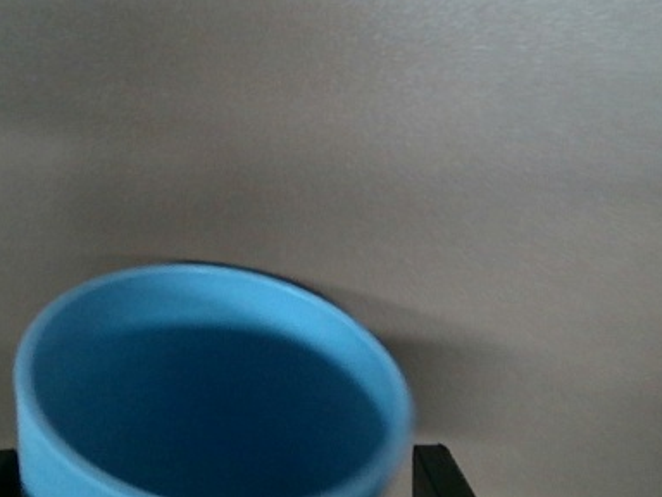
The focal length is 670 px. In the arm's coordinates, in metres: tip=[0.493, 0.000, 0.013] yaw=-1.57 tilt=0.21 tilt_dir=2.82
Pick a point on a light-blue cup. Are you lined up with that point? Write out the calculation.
Light-blue cup: at (214, 452)
Where the gripper would land: (225, 431)
Offset right in the image ≈ -0.003 m
Offset up in the image ≈ -0.007 m
Image right, in the arm's axes = (cos(yaw), sin(yaw)) = (cos(-1.57), sin(-1.57)) = (0.001, -1.000)
Image up, in the arm's axes = (-sin(yaw), cos(yaw)) = (1.000, 0.001)
Move = offset right · image right + offset up · image up = -0.003 · (0.001, -1.000) + (-0.007) · (1.000, 0.001) = (-0.007, 0.003) m
Goal = tip + move = (0.493, 0.000) + (-0.007, 0.003) = (0.486, 0.003) m
Distance to move = √((-0.007)² + 0.003²) = 0.008 m
Lined up (within 0.02 m)? 0.008 < 0.02, so yes
